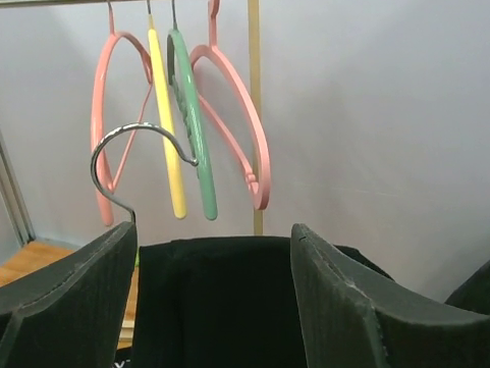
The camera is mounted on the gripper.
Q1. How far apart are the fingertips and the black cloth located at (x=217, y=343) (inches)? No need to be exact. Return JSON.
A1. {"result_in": 6}

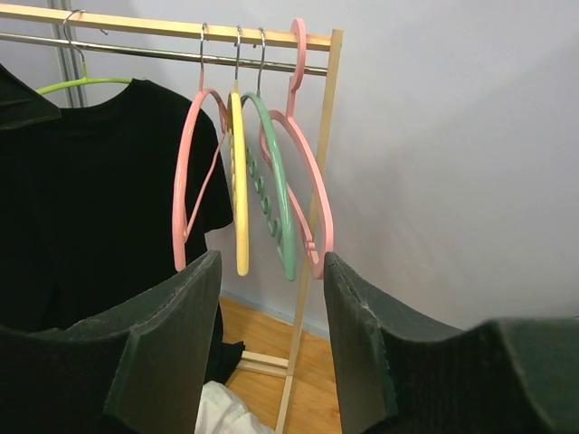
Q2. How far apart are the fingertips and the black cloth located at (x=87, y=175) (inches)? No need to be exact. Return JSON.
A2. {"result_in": 18}

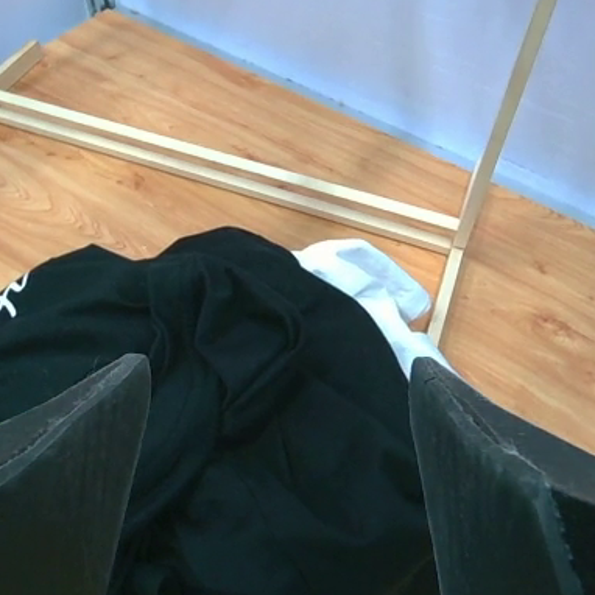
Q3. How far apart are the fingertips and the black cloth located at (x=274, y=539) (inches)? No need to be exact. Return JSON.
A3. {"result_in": 6}

